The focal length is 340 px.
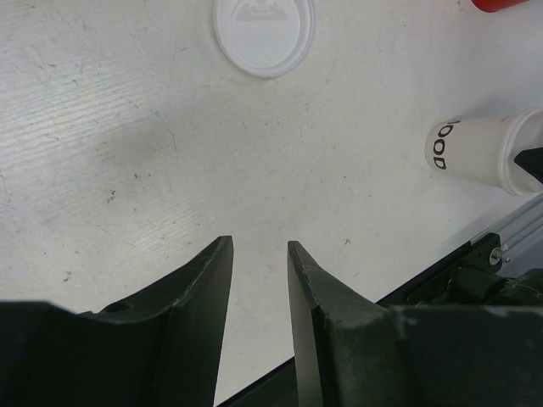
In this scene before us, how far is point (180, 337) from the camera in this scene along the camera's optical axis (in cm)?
6.9

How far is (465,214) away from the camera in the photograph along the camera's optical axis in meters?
0.481

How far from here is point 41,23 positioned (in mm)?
241

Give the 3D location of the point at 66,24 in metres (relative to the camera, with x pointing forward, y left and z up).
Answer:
(0.247, 0.152, 0.137)

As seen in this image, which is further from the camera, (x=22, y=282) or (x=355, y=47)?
(x=355, y=47)

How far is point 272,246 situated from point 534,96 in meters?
0.455

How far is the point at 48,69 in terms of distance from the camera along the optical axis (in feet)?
0.815

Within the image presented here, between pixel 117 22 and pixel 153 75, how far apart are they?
0.045 meters

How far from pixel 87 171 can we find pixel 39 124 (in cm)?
4.8

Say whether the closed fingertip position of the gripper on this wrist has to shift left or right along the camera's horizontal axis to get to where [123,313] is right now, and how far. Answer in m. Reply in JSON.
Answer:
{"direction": "left", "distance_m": 0.024}

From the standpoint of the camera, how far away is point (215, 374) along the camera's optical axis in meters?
0.115

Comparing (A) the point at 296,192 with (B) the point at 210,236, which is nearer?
(B) the point at 210,236

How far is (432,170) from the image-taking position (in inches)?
17.15

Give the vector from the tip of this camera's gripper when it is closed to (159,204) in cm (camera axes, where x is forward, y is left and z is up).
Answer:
(15.4, 9.6, 1.9)

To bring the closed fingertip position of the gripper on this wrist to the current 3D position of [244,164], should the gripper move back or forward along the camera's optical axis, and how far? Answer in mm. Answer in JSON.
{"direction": "forward", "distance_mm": 179}

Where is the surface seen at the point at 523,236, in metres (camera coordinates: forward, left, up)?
(0.557, -0.430, -0.050)

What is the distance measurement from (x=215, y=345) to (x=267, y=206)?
0.243 metres

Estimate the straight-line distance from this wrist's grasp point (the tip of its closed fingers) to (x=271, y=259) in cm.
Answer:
21.9

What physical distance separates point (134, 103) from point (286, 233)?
0.195m

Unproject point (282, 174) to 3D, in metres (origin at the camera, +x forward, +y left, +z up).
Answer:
(0.347, -0.013, 0.034)

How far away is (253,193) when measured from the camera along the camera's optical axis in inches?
13.35

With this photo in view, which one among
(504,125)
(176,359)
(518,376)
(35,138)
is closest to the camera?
(518,376)

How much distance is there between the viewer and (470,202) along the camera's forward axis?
48.0cm

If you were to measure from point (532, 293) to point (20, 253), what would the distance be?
523 mm

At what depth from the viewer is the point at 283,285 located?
1.242ft

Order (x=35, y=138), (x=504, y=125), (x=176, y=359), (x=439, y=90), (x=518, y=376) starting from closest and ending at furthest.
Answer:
1. (x=518, y=376)
2. (x=176, y=359)
3. (x=35, y=138)
4. (x=504, y=125)
5. (x=439, y=90)

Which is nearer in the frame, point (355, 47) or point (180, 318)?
point (180, 318)
